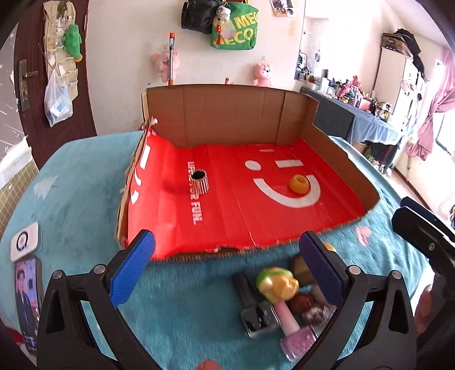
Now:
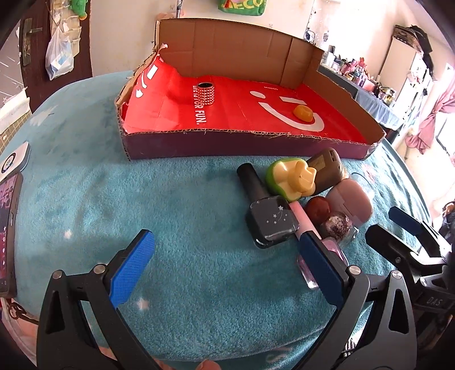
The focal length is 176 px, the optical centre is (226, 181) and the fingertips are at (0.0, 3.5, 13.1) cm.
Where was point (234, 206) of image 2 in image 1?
[230, 308]
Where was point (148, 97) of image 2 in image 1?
[144, 197]
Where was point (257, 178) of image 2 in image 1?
[248, 284]
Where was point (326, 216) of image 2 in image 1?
[306, 308]
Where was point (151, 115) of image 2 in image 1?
[149, 221]
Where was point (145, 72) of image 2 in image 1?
[138, 161]
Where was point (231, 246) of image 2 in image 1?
[227, 338]
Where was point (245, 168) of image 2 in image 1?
[239, 276]
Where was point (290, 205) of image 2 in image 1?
[275, 306]
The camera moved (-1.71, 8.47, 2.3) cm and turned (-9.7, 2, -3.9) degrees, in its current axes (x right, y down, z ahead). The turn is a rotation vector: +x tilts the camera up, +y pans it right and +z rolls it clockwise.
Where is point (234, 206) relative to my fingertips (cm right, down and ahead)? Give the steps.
In image 1: (230, 308)
Lens distortion: too large to triangulate
Depth ≈ 14.8 cm
Right of the camera = (x - centre x) · depth / focal length = (234 - 226) · 14.8 / 176 = 0.7 cm
Down from the camera = (y - centre y) · depth / focal length = (206 - 181) · 14.8 / 176 = 2.1 cm
From the fingertips = (right, down, depth) - fingertips = (0.7, 2.1, 14.8) - (0.0, 3.5, 13.1) = (0.7, -1.4, 1.7) cm
Is that point where the fingertips would close? no
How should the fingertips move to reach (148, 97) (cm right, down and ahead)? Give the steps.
In image 1: (144, 197)
Lens distortion: too large to triangulate
Depth ≈ 19.1 cm
Right of the camera ≈ -10.0 cm
Down from the camera ≈ -10.8 cm
From the fingertips = (right, down, depth) - fingertips = (-10.0, -10.8, 19.1) - (0.0, 3.5, 13.1) = (-10.0, -14.3, 6.0) cm
Is that point where the fingertips would close? no
